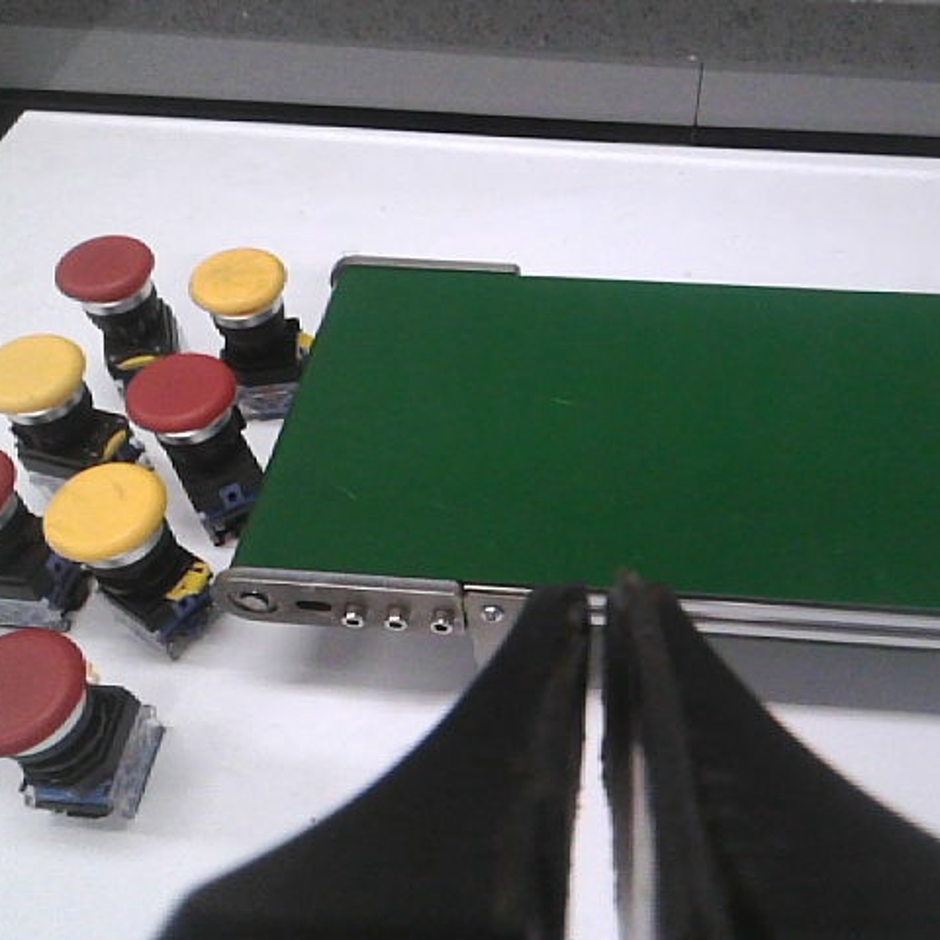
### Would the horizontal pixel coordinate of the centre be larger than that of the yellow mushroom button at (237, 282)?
yes

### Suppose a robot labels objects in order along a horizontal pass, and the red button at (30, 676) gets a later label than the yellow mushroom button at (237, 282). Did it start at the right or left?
right

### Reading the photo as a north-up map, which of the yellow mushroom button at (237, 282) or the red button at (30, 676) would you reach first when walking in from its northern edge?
the yellow mushroom button

